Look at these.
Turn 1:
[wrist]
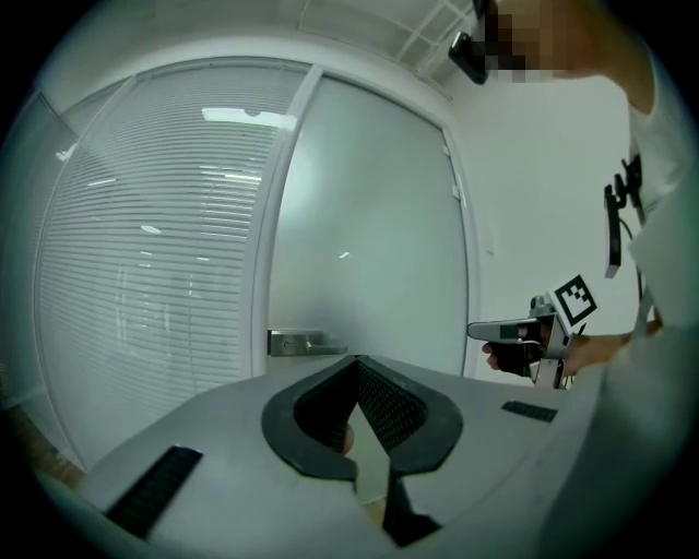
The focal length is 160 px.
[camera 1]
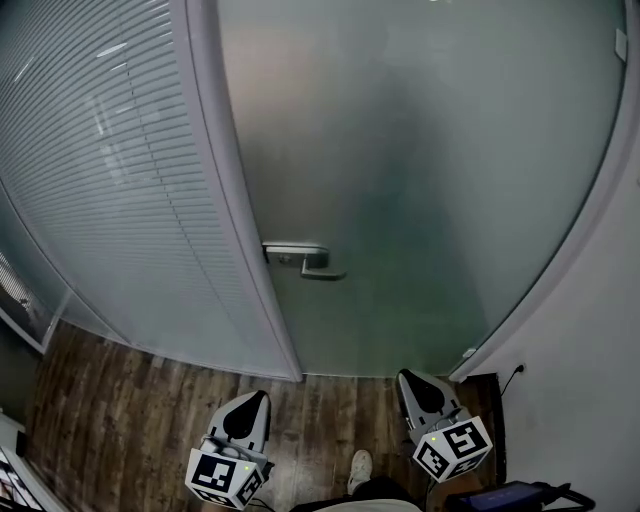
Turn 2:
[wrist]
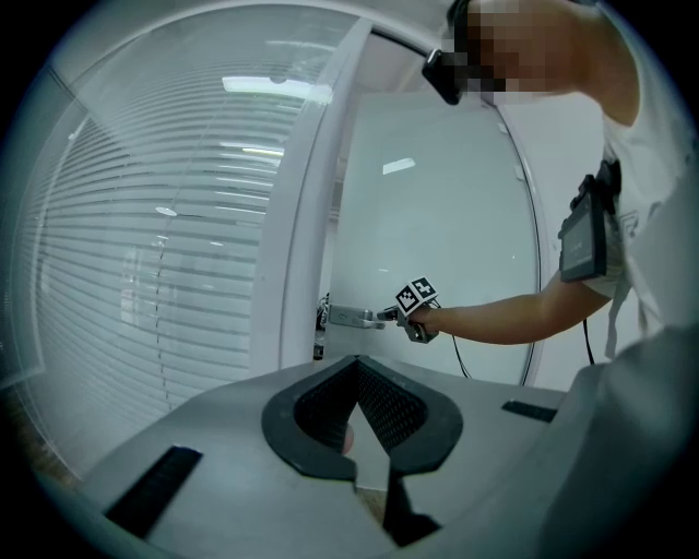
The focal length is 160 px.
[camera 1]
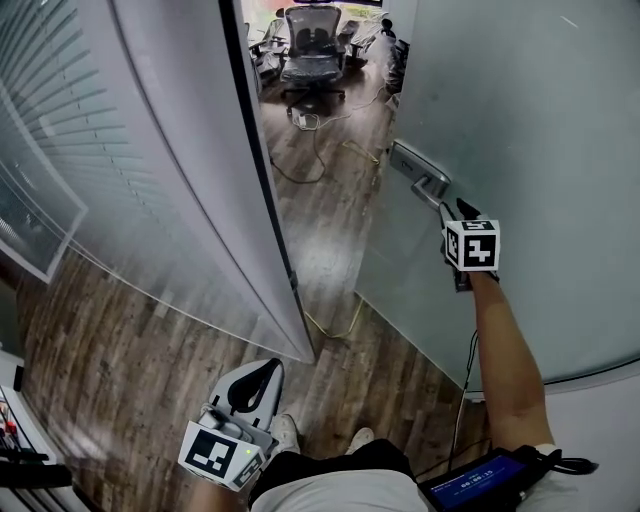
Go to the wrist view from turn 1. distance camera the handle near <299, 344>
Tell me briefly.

40.7 centimeters from the camera.

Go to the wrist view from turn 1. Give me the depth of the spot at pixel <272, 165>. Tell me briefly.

The camera is 37.2 centimeters from the spot at pixel <272, 165>.

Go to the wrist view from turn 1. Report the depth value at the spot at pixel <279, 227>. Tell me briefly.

Estimated at 41.1 centimeters.

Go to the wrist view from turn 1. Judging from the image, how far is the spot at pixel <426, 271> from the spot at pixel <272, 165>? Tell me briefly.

~60.7 centimeters

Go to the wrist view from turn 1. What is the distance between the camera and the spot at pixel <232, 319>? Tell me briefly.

About 33.0 centimeters from the camera.

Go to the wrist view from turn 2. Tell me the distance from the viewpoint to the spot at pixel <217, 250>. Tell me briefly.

It's roughly 15.8 centimeters from the lens.

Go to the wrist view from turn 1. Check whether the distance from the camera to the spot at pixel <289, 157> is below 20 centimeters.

no

